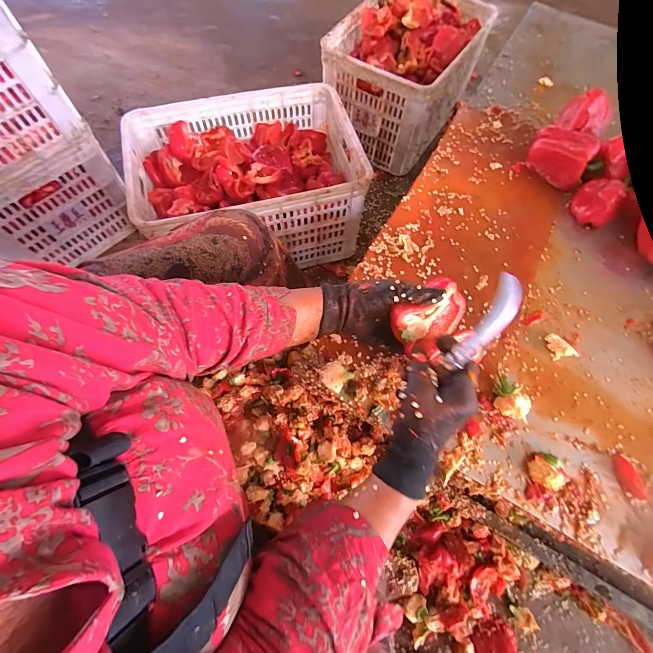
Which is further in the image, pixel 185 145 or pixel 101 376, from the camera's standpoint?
pixel 185 145

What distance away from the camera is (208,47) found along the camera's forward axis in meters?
1.37

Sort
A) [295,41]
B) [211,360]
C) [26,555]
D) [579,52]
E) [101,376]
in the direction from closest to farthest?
[26,555] → [101,376] → [211,360] → [579,52] → [295,41]

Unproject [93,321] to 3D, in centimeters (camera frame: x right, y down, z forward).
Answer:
(-16.1, -0.4, 22.8)

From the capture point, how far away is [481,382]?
1.484ft

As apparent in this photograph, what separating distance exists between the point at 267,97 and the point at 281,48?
72.7 centimetres

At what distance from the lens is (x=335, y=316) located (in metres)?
0.38

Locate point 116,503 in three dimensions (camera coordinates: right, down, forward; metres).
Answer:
(-0.125, 0.105, 0.196)

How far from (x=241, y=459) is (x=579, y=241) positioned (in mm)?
752

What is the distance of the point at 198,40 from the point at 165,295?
165.7 cm

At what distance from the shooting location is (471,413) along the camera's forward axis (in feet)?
1.01

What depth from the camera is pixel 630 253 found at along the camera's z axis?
1.830ft

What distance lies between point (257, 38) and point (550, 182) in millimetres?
1385

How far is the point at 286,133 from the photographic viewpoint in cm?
88.3

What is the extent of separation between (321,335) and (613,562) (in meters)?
0.42

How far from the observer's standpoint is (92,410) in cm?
22.3

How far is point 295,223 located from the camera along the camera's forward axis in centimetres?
77.8

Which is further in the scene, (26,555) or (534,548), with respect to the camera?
(534,548)

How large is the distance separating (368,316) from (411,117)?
839 mm

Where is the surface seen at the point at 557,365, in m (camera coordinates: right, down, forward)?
(0.328, 0.055, 0.468)

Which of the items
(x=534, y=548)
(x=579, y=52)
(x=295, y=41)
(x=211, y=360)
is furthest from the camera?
(x=295, y=41)

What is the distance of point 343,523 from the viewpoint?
11.24 inches

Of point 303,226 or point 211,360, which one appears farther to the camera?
point 303,226
